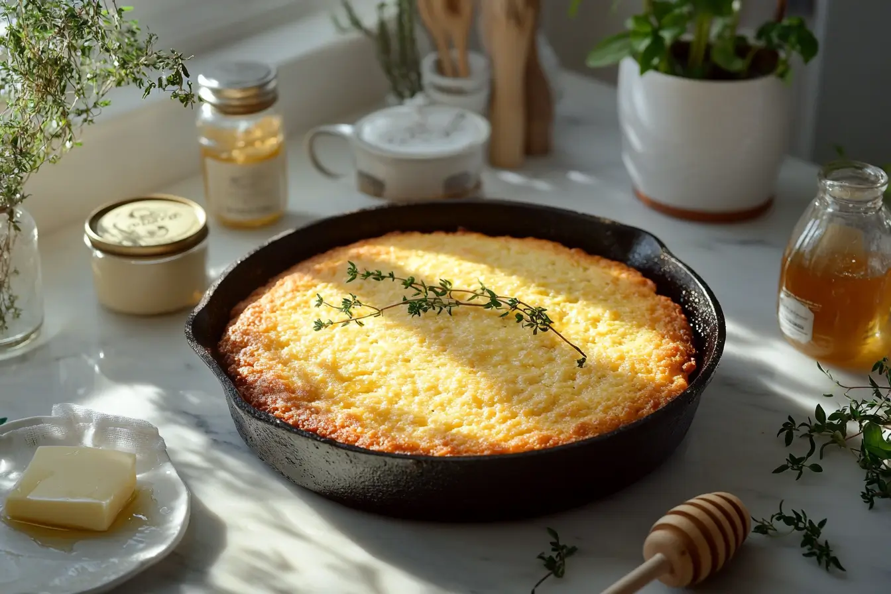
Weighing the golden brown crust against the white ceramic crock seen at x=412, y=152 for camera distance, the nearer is the golden brown crust.
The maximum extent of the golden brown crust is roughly 9.8 inches.
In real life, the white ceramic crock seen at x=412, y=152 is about 4.6 inches long.
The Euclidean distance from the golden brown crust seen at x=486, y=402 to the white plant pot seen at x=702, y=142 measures 11.4 inches.
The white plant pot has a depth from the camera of 39.2 inches.
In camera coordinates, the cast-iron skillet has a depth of 29.1 inches.
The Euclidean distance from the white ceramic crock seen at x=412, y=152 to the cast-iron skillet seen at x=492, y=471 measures 12.4 inches.
